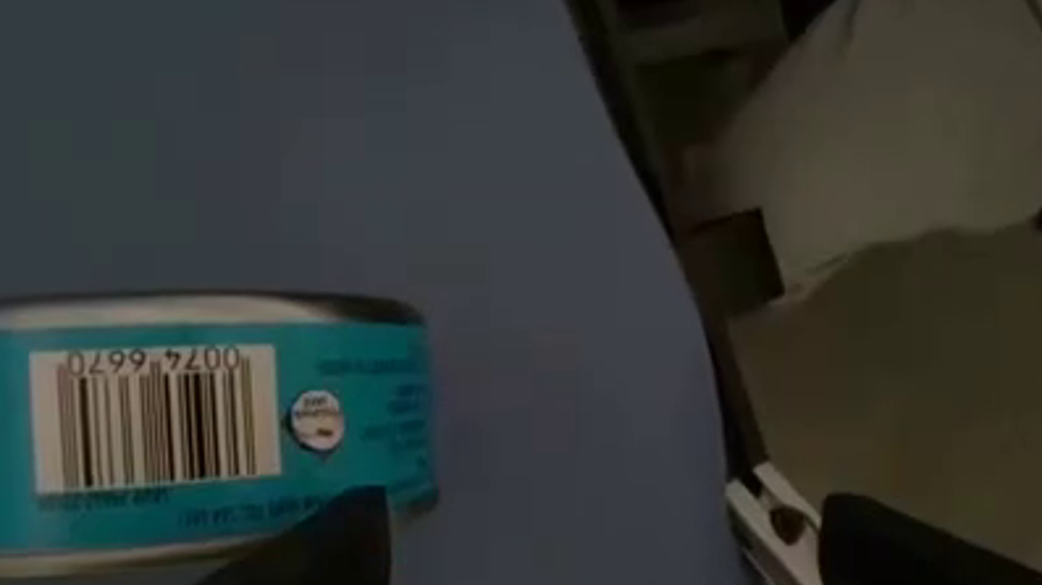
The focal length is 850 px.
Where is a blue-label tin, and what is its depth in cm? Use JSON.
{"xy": [145, 428], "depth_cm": 11.0}
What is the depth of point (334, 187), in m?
0.202
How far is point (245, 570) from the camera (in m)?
0.081
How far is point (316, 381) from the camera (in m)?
0.120
